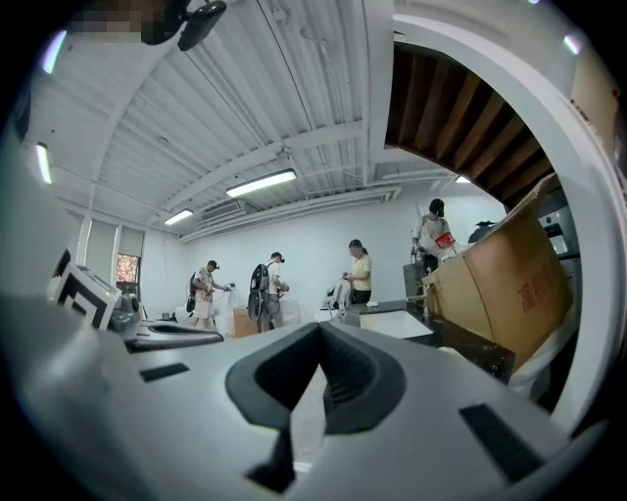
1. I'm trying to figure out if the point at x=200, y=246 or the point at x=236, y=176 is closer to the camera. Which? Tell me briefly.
the point at x=236, y=176
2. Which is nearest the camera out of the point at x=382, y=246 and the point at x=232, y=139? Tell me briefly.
The point at x=232, y=139.
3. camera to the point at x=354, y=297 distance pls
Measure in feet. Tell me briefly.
Roughly 6.4 feet from the viewpoint.
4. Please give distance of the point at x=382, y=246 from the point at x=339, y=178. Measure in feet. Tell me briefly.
They're about 5.2 feet apart.
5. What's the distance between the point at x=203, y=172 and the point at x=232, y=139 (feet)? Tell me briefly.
Close to 3.0 feet.
